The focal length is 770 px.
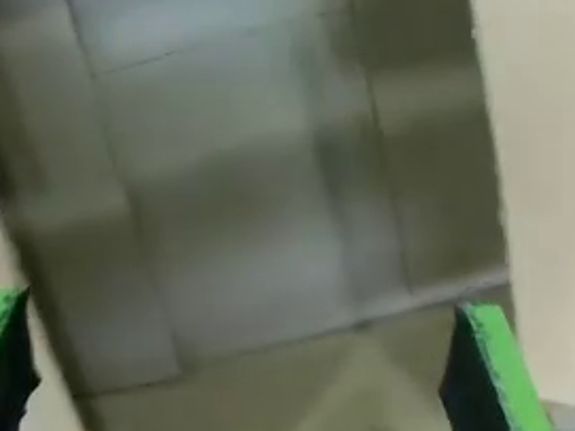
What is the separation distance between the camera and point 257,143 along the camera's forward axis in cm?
28.0

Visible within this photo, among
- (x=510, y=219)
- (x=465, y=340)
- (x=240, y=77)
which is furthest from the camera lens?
(x=240, y=77)

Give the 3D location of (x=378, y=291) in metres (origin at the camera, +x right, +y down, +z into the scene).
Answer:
(0.036, 0.031, 0.304)

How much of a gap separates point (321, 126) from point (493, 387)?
171 mm

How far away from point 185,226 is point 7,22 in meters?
0.10

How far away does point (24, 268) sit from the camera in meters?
0.29

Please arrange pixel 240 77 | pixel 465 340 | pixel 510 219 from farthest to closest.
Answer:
pixel 240 77 → pixel 510 219 → pixel 465 340

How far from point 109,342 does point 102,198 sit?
2.45 inches

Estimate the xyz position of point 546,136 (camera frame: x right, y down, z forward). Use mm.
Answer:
(57, -16, 163)

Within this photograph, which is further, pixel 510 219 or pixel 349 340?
pixel 349 340

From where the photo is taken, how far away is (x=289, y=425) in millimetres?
321

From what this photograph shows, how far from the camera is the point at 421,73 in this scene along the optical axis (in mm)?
275

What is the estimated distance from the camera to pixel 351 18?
0.27 metres

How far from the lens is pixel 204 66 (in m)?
0.27

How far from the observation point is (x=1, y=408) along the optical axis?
0.385 feet

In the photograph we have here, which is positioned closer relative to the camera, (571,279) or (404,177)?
(571,279)

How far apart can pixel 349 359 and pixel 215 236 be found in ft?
0.25

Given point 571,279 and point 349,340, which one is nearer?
point 571,279

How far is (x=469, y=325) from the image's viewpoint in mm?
135

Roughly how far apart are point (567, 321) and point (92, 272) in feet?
0.60

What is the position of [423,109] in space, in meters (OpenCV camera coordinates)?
(0.051, -0.038, 0.280)

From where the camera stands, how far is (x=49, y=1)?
0.26 meters

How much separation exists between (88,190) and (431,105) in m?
0.13
